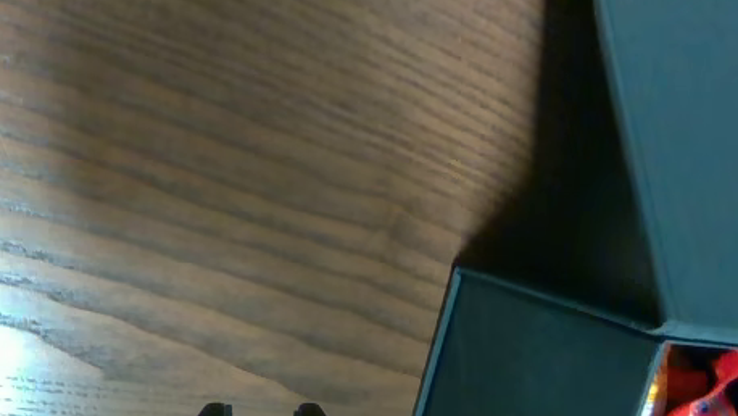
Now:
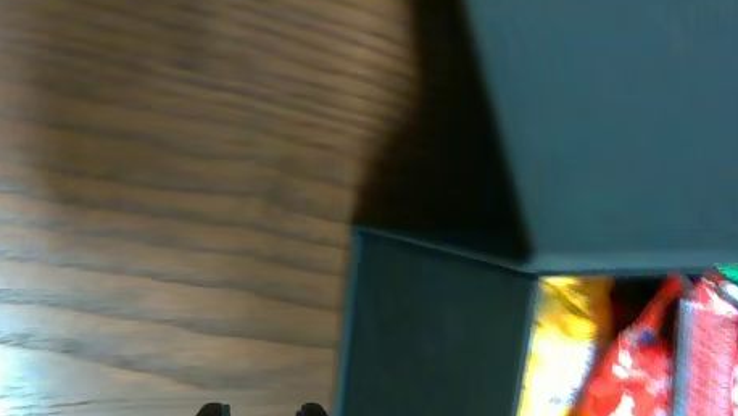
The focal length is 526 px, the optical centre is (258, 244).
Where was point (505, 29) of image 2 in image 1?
[645, 121]
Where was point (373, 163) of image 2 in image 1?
[481, 214]
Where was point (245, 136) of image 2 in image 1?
[383, 175]
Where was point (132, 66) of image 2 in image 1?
[304, 101]
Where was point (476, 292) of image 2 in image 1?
[590, 345]
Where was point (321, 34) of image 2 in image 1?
[459, 95]
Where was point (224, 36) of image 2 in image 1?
[382, 85]
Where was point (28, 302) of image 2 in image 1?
[178, 297]
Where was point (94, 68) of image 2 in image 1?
[273, 98]
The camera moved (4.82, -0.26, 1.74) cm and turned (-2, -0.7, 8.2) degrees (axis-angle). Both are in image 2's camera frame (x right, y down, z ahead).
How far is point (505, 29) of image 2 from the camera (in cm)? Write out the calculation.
In image 1: (645, 121)
Lens distortion: small
Corrected for the turn = (645, 121) rotated by (2, 0.7, -8.2) degrees = (636, 45)
Shift in x = 636 − 505 = 131 px
Pixels from centre = 636 − 258 = 378 px
Depth = (focal length × move right − pixels from centre × move ahead) ÷ shift = (526 × 4.82 − 378 × 1.74) ÷ 131 = (2535.32 − 657.72) ÷ 131 = 1877.6 ÷ 131 = 14.3 cm
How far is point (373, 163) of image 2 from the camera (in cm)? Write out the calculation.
In image 1: (481, 214)
Lens distortion: small
Corrected for the turn = (481, 214) rotated by (2, 0.7, -8.2) degrees = (481, 163)
Shift in x = 481 − 373 = 108 px
Pixels from centre = 481 − 258 = 223 px
Depth = (focal length × move right − pixels from centre × move ahead) ÷ shift = (526 × 4.82 − 223 × 1.74) ÷ 108 = (2535.32 − 388.02) ÷ 108 = 2147.3 ÷ 108 = 19.9 cm
